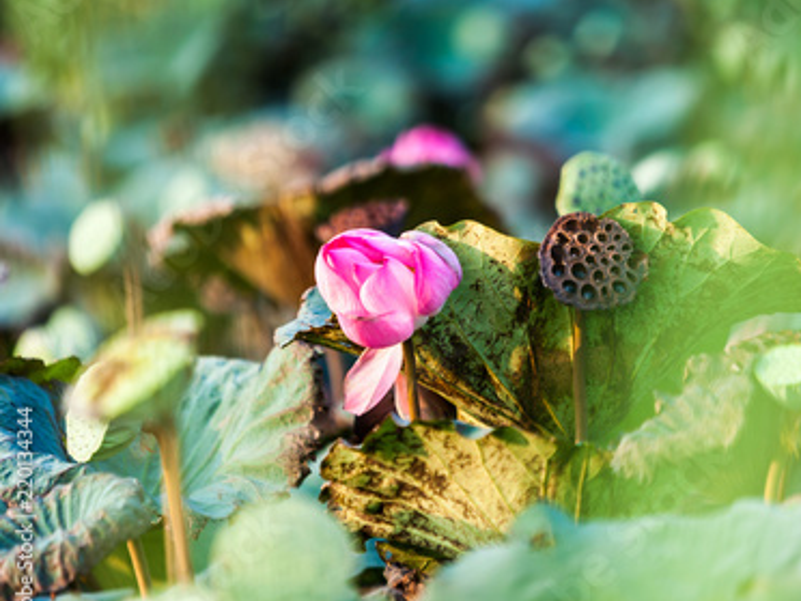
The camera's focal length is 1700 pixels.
[request] The dried seed pod located at (x=591, y=261) from the green lotus leaf located at (x=709, y=576), distance? (Unit: m)
[reply] Roughly 0.33 metres in a straight line.
[request] Please work out how wide the pink lotus flower located at (x=384, y=302) is. (Unit: m)
[reply] It measures about 0.10 metres.
[request] I'm wondering whether the dried seed pod located at (x=591, y=261) is less wide than 0.2 metres. Reply YES or NO.
[reply] YES.
